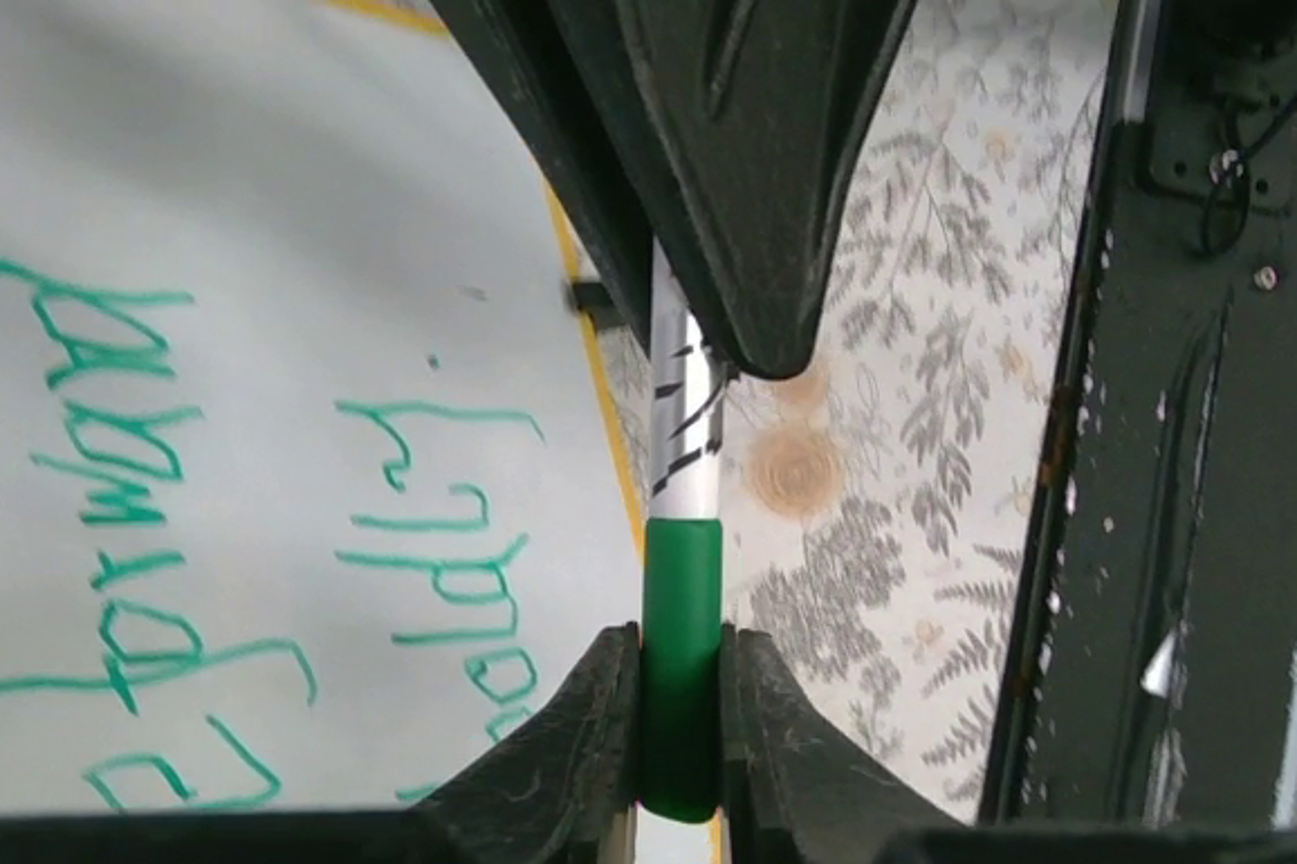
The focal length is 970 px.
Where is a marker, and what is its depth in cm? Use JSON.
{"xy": [678, 721], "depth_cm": 13.0}
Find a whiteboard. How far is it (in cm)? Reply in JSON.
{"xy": [196, 541], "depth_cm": 25.0}
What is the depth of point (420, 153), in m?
0.335
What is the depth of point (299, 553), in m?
0.272
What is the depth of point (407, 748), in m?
0.286
